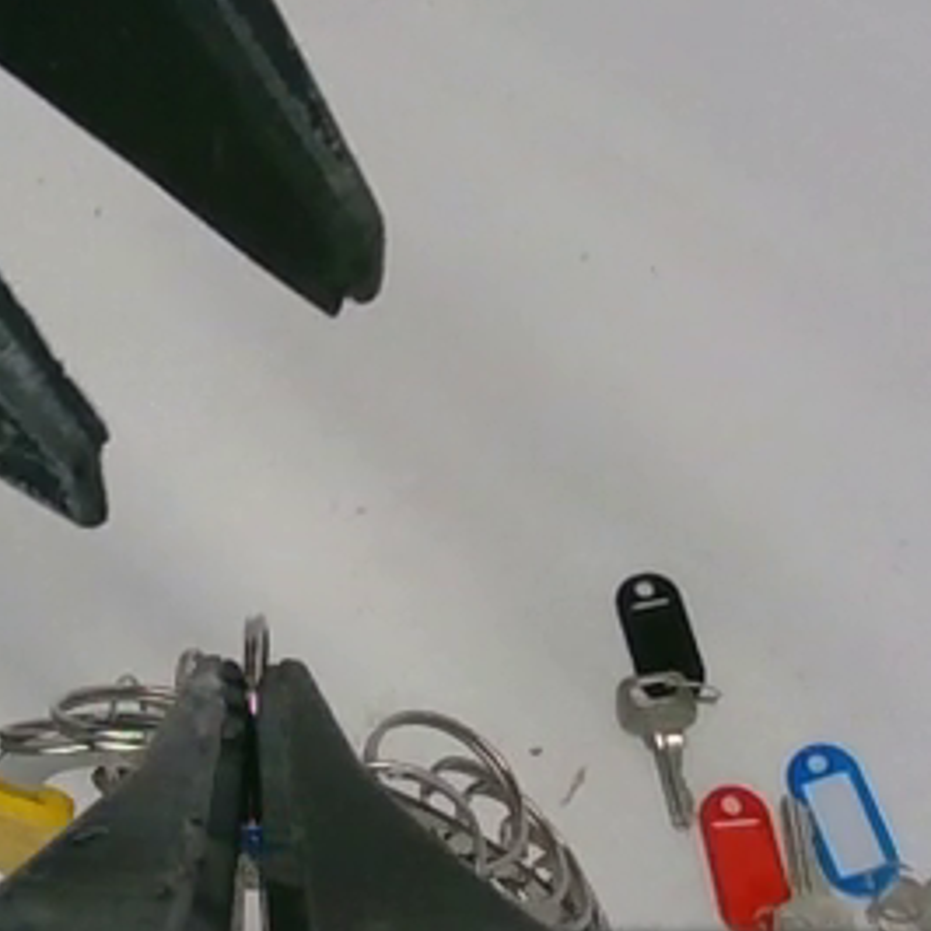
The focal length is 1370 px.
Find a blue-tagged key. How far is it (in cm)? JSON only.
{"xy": [859, 852], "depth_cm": 41.3}
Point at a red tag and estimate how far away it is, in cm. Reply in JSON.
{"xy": [733, 817], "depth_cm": 42.5}
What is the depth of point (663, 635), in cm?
45.8
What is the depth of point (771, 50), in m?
0.590
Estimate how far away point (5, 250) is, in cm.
59.2
